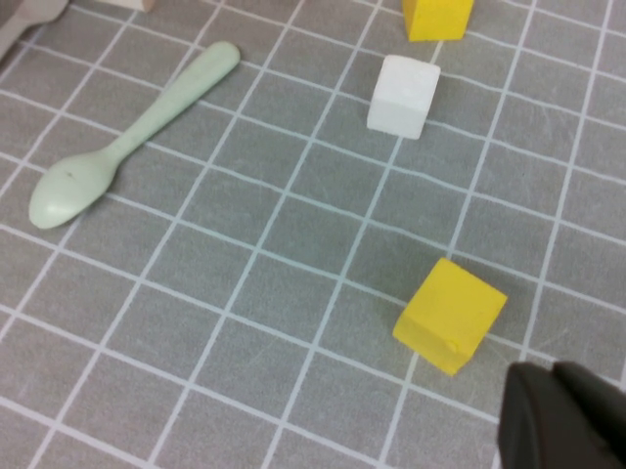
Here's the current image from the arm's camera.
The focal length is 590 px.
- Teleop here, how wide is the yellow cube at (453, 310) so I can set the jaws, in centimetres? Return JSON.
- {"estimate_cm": 3}
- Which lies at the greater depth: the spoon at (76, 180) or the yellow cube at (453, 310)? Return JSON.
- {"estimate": "spoon"}
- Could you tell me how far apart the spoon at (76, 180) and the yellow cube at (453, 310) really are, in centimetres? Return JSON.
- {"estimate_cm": 20}
